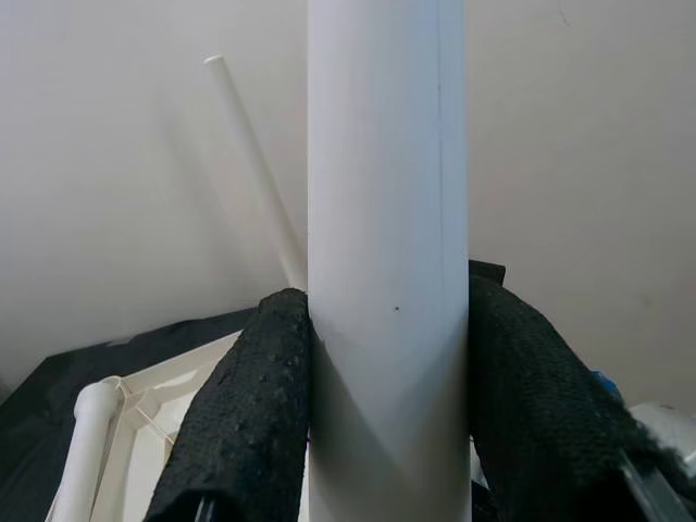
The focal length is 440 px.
Point <87, 434> has a depth from the camera of 55 centimeters.
distance from point <156, 328> to point <380, 91> is roughly 88 centimeters
Measured from the camera, point <156, 328> sits behind point <380, 91> by 77 centimeters.
As the crow flies, point <357, 99> to point <182, 133> is 66 centimeters.
From where the picture was taken, point <182, 133> is about 66 centimeters away.
Point <357, 99> lies at roughly 8 centimeters from the camera.
Seen from the camera, point <431, 20> lies at a depth of 7 centimeters.
Along the camera's viewing axis, point <328, 145> is 8 centimeters out.
